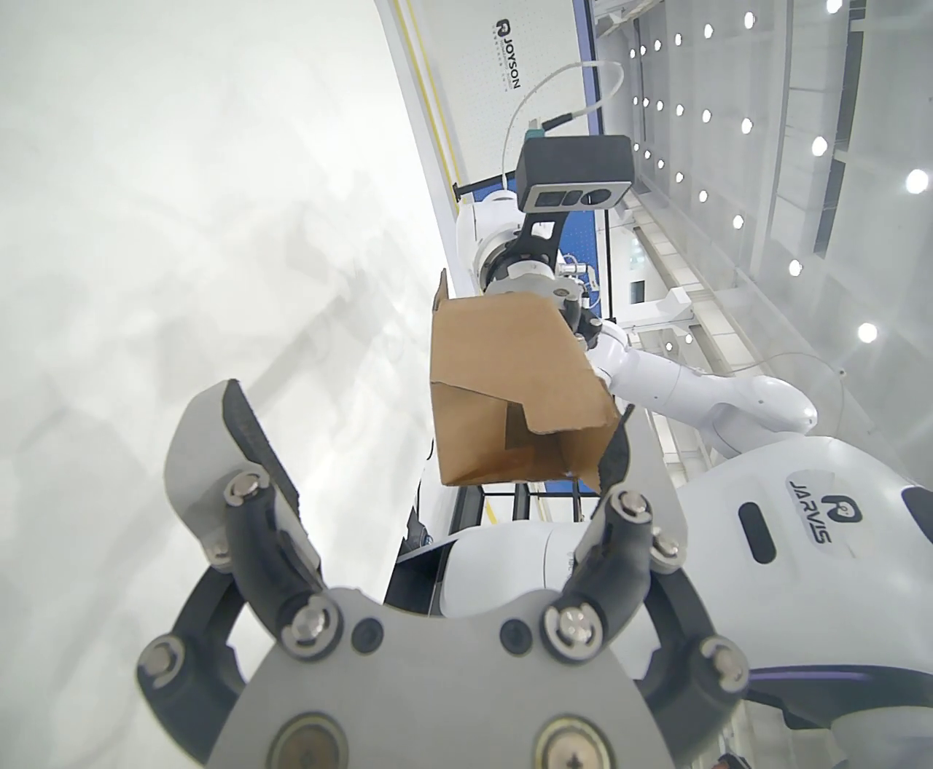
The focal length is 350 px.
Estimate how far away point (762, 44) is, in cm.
323.9
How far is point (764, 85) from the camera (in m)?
3.439
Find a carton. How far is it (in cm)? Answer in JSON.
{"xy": [510, 379], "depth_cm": 16.7}
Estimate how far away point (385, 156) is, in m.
0.486
